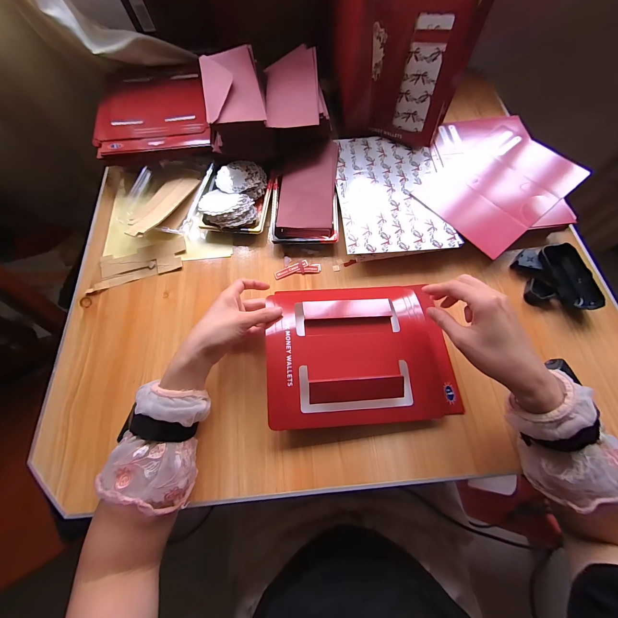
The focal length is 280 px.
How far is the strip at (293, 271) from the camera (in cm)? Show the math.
Opposite edges: (274, 277), (308, 264)
Real size ≈ 6.1 cm
Size in the image = sqrt((308 - 274)^2 + (277 - 264)^2) = 36 px
Depth = focal length * real size / size in the image = 280 * 6.1 / 36 = 47.4 cm
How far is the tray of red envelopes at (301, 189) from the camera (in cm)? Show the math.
Opposite edges: (314, 146), (312, 240)
Real size ≈ 16.9 cm
Size in the image = sqrt((314 - 312)^2 + (240 - 146)^2) = 94 px
Depth = focal length * real size / size in the image = 280 * 16.9 / 94 = 50.3 cm
